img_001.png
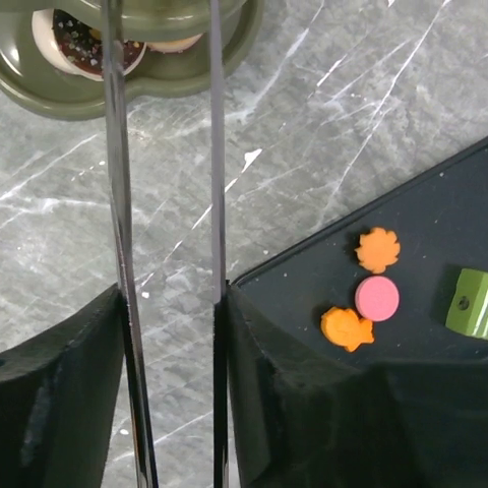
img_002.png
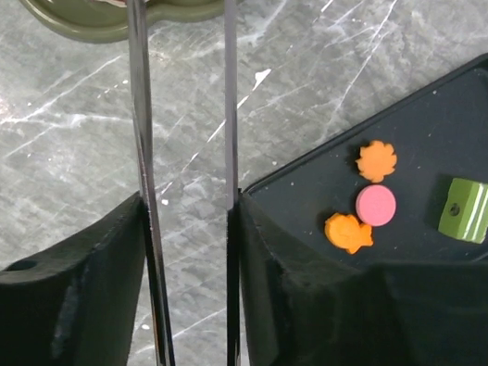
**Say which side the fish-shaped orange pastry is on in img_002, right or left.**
Right.

